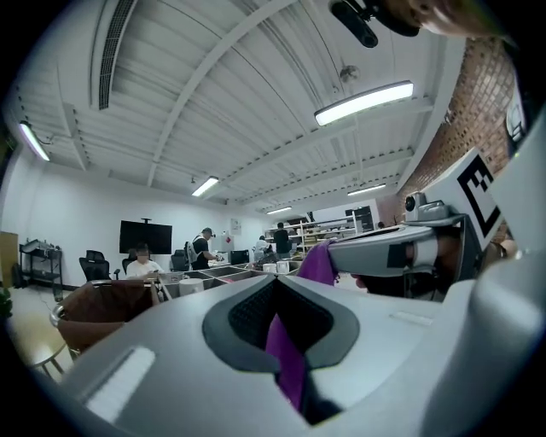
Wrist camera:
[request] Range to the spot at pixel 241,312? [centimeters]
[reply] 6.3
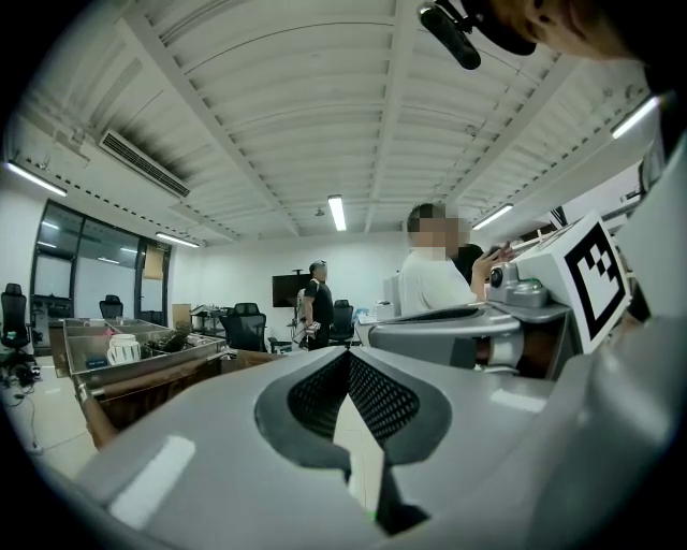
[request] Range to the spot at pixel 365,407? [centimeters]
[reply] 8.4
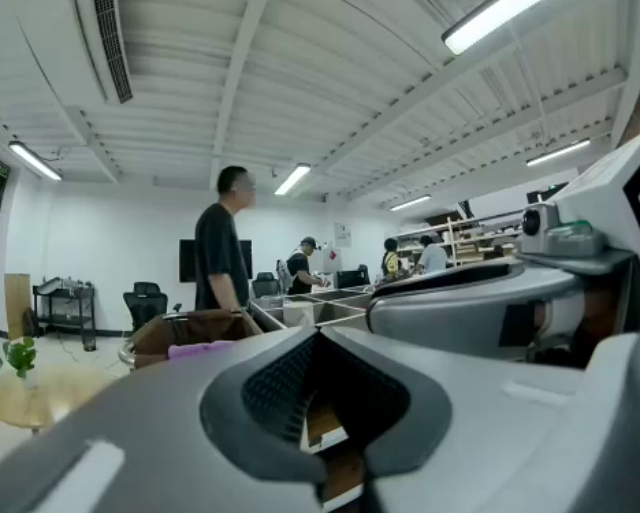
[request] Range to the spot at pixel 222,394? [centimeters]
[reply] 5.8
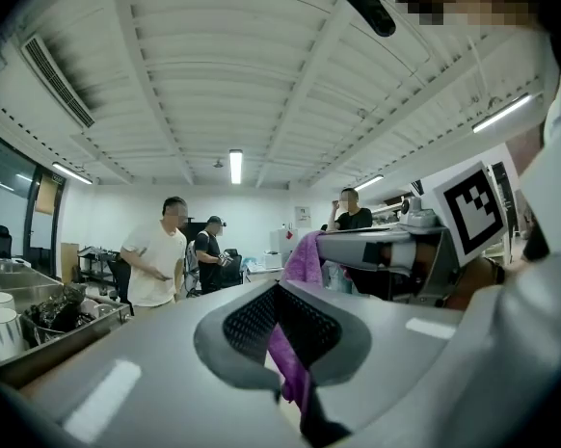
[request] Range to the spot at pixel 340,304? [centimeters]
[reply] 7.3
